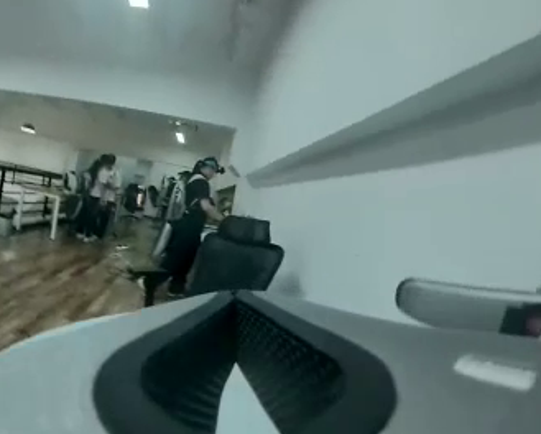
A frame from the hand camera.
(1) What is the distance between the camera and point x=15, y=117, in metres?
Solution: 3.04 m
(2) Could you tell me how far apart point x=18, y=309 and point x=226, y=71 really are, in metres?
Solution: 3.44 m
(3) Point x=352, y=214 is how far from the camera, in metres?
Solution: 1.17 m
